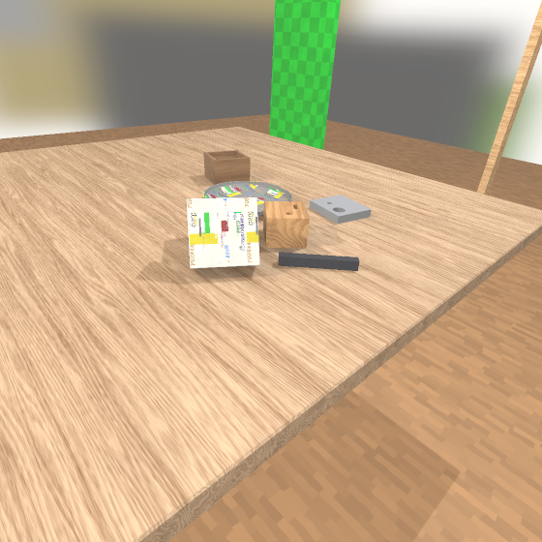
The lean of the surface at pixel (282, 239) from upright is 0 degrees.
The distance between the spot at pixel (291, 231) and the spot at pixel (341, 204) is 186 millimetres.
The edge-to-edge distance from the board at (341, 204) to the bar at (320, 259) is 148 millimetres.
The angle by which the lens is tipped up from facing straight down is 59 degrees.
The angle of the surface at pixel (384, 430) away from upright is 90 degrees.
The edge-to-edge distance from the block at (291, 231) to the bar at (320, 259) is 42 millimetres.
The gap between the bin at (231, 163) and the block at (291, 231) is 235 millimetres.
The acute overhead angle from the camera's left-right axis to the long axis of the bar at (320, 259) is 3 degrees.
